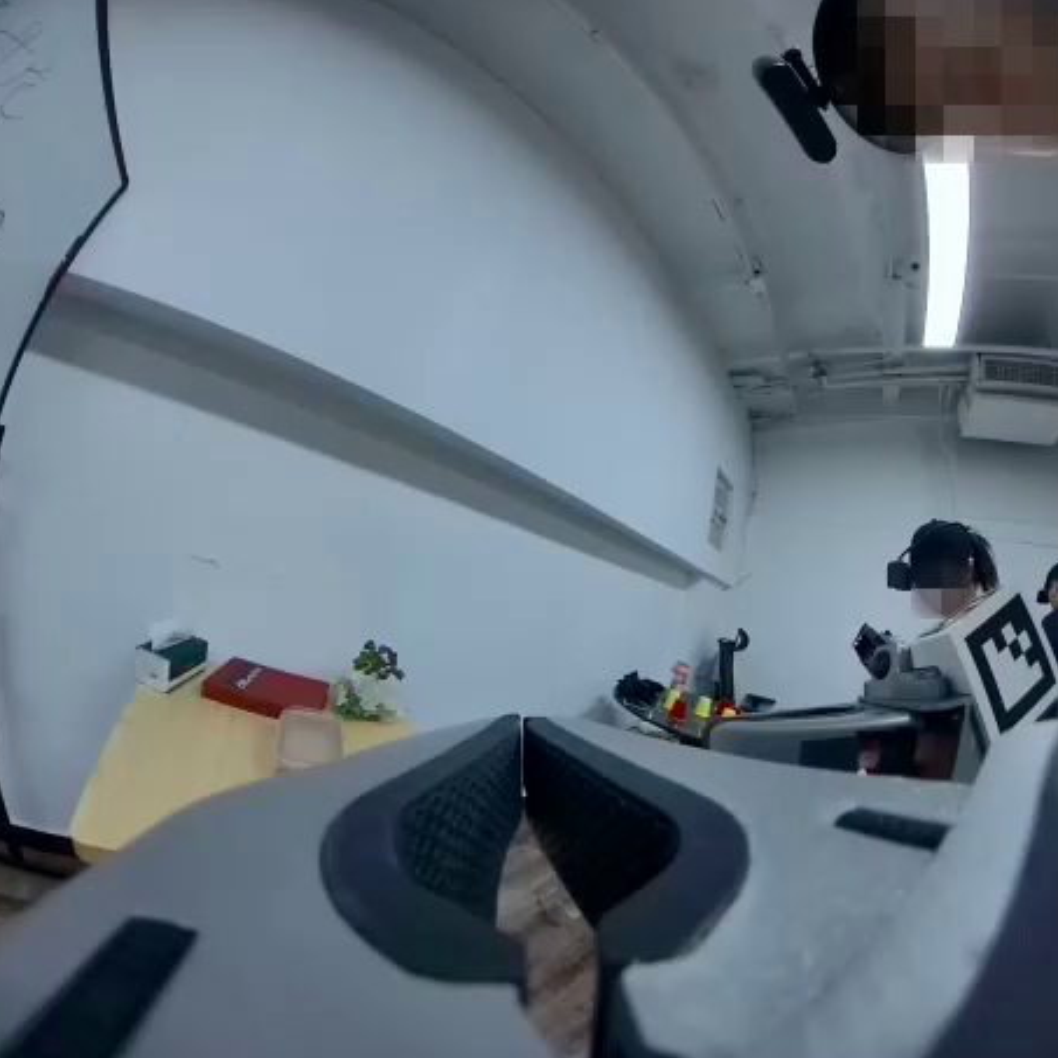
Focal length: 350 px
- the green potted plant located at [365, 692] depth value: 0.74 meters
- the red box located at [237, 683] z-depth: 0.59 meters
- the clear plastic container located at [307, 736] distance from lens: 0.54 meters
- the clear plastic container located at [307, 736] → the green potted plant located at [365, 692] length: 0.20 meters
